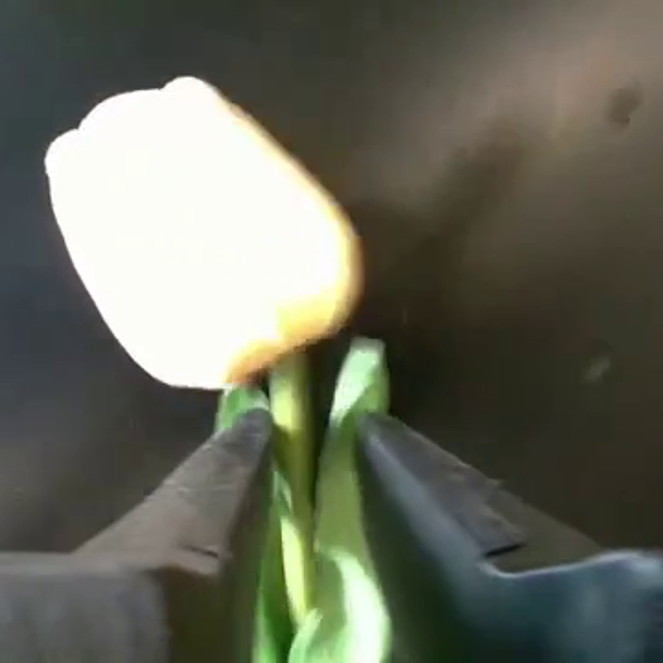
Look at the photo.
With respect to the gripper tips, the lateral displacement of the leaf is 0.5 cm right.
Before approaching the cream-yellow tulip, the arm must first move 2.0 cm left and 4.0 cm up.
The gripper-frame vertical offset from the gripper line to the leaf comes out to 1.0 cm up.
